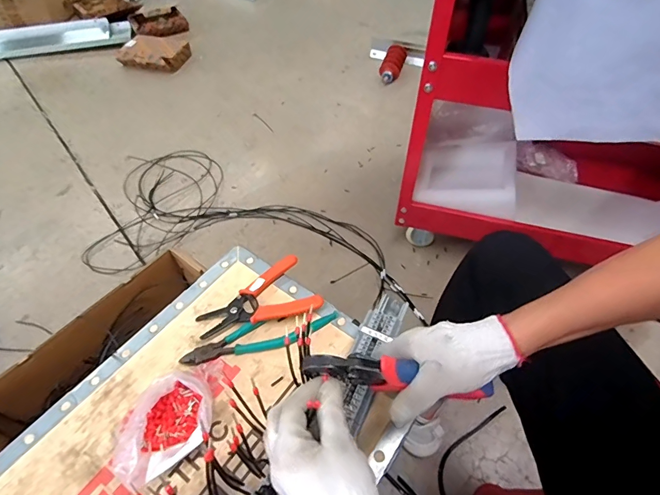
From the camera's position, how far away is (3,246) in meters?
1.09

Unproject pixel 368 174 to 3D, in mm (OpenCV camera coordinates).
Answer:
(127, -239, 1284)

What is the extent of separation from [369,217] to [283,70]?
892mm

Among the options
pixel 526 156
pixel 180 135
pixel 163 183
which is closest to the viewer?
pixel 526 156

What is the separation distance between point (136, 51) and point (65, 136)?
0.51m

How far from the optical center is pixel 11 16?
184.5 cm

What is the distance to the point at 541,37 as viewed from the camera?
53.0 cm

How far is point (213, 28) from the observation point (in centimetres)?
198.0

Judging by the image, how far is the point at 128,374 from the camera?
472 mm

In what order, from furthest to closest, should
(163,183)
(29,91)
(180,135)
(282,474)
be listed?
(29,91), (180,135), (163,183), (282,474)

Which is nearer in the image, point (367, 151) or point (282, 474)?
point (282, 474)

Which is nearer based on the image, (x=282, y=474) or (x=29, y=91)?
(x=282, y=474)

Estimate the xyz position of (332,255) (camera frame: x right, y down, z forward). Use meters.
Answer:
(0.008, 0.020, 1.068)

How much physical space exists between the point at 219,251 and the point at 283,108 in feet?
2.30

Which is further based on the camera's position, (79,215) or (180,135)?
(180,135)

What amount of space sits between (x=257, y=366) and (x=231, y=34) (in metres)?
1.93

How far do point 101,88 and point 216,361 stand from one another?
1.56 metres

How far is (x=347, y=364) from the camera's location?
34.3cm

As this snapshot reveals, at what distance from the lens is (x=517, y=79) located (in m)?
0.60

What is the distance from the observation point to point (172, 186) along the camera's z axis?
122.9 cm

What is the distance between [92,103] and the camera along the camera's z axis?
1515 mm

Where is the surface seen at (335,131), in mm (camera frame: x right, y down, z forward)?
(20, -419, 1422)

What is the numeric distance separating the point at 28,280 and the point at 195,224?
407mm
